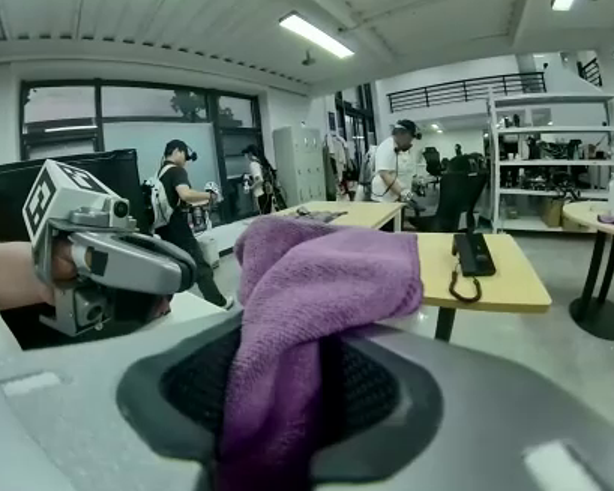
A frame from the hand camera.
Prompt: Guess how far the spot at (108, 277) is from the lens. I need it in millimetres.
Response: Approximately 128 mm

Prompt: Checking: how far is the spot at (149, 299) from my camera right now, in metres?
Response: Approximately 0.165 m

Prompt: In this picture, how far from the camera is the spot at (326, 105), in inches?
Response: Approximately 184.4 in

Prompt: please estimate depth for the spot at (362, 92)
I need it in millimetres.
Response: Approximately 6634 mm

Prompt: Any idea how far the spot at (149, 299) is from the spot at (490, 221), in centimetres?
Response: Approximately 406.6 cm

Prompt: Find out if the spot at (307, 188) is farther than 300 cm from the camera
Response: Yes

